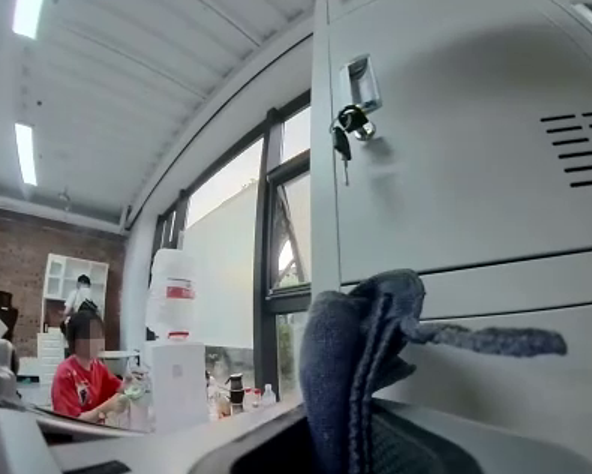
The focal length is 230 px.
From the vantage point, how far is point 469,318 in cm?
10.3

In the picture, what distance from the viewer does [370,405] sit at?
6.9 cm

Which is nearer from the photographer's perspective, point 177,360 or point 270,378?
point 177,360

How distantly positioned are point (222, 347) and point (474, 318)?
70.33 inches

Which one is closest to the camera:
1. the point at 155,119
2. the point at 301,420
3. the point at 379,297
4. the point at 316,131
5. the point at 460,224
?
the point at 301,420

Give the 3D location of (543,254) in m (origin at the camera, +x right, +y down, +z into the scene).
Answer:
(0.141, 0.002, 0.085)

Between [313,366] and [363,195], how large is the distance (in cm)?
14.6

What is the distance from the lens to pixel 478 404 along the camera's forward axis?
3.20 inches

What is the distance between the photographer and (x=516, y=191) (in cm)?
10.6

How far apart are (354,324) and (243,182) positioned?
6.452ft

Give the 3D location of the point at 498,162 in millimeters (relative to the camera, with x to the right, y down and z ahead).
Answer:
(133, -59, 118)

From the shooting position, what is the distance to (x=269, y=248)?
139.6cm

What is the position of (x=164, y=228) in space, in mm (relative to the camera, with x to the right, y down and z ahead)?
(-1933, -175, 3238)

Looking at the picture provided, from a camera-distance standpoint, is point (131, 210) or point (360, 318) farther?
point (131, 210)

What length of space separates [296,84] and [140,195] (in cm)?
282.1

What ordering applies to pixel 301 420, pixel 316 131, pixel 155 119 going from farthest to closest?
pixel 155 119
pixel 316 131
pixel 301 420

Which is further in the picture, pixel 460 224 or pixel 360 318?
pixel 460 224

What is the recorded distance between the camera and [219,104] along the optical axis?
1.901 m

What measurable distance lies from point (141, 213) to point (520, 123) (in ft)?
13.088

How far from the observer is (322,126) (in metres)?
0.248

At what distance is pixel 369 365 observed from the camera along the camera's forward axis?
0.252ft

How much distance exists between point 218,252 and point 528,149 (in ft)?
6.530

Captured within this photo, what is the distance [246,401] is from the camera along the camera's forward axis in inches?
37.66
